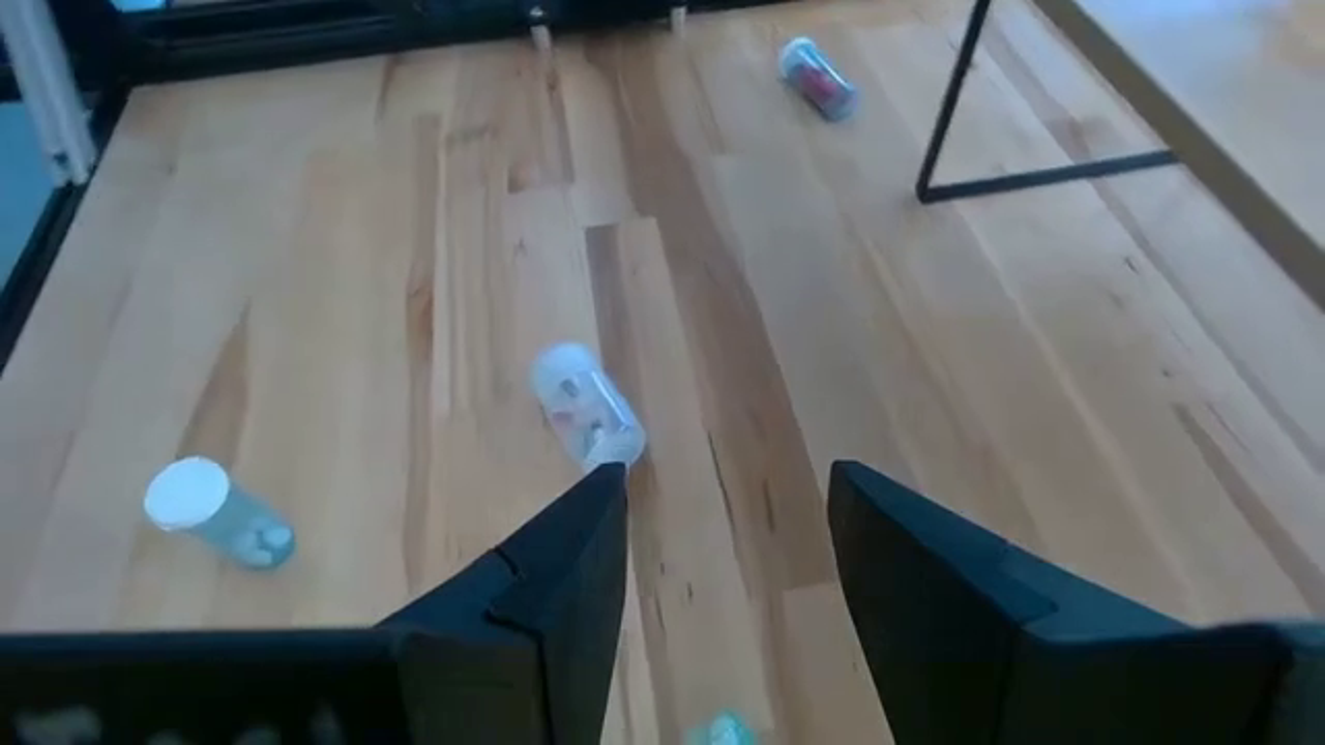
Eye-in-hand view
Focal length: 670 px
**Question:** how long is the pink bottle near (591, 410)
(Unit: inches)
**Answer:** 2.5 inches

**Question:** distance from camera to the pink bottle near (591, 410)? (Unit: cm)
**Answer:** 31.2 centimetres

